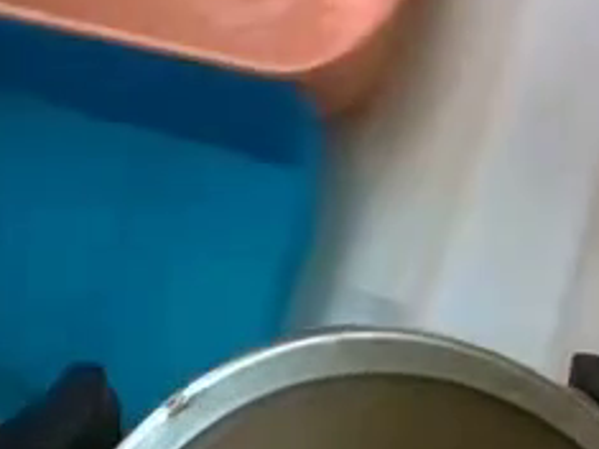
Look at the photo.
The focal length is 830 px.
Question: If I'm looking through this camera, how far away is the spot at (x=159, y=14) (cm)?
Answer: 34.0 cm

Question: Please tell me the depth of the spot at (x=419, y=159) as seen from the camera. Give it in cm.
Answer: 31.4 cm

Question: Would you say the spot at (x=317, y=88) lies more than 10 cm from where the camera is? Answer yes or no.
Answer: Yes

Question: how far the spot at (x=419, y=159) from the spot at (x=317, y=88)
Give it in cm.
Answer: 6.5 cm

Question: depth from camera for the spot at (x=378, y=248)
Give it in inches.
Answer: 12.1 in

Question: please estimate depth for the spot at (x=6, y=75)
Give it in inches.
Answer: 12.9 in

